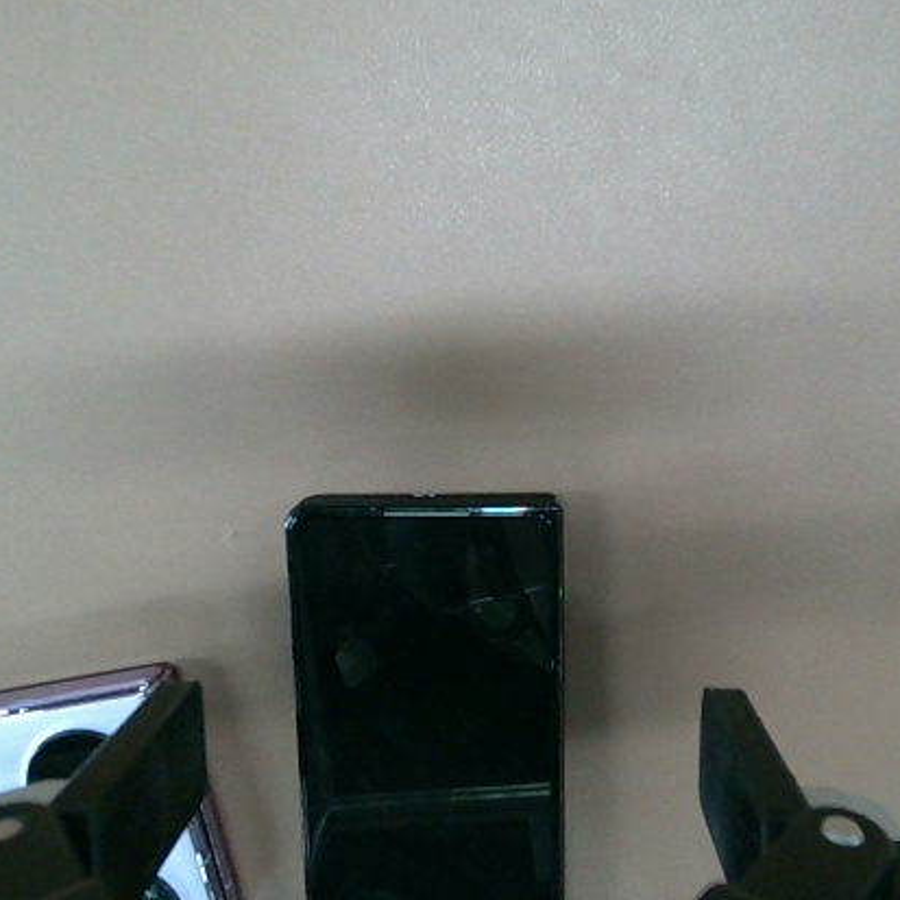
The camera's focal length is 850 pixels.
Tell me how to nudge the arm so it's aiming right at the lilac-white squarish phone at pixel 33,757. (in m)

Left 0.114 m; down 0.039 m

How far off is the longer black slab phone at pixel 430,691 from the hand's fingertips? (in m)

Roughly 0.058 m

Determine if the end effector, advanced 0.031 m along its pointing direction, would still be short of the lilac-white squarish phone at pixel 33,757. (yes/no)

Yes

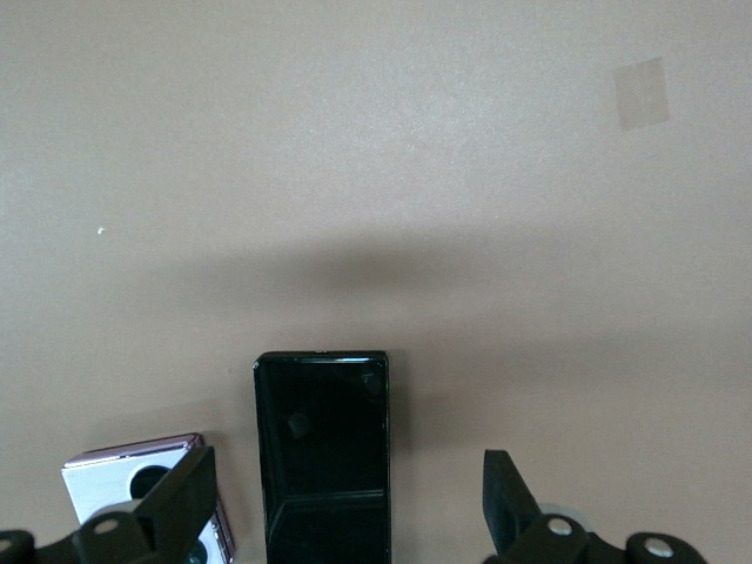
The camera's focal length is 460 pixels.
Tell me how to nudge the arm so it's aiming right at the lilac-white phone at pixel 133,479. (in m)

Left 0.123 m; down 0.049 m

How far off is the slab phone at pixel 323,451 from the hand's fingertips? (in m)

Roughly 0.086 m

Determine if the end effector, advanced 0.2 m along its pointing direction, would still be short of the lilac-white phone at pixel 133,479. (yes/no)

No

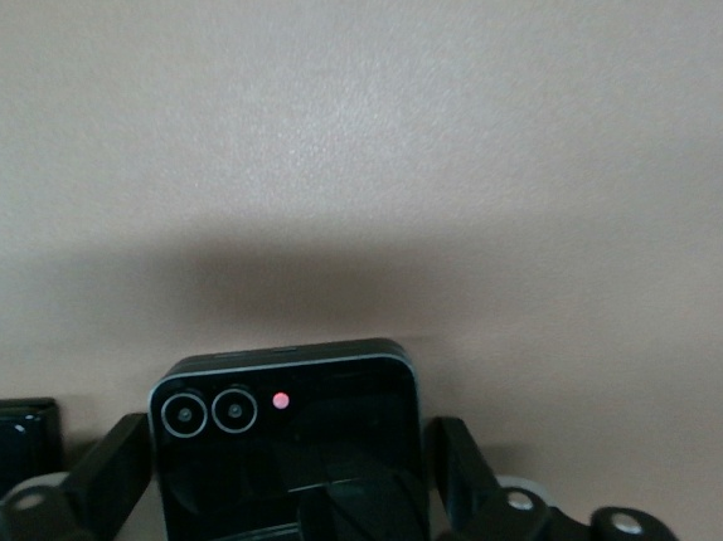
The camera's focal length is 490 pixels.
How far off is the black squarish folded phone at pixel 285,409 from the hand's fingertips? (in m)

Roughly 0.045 m

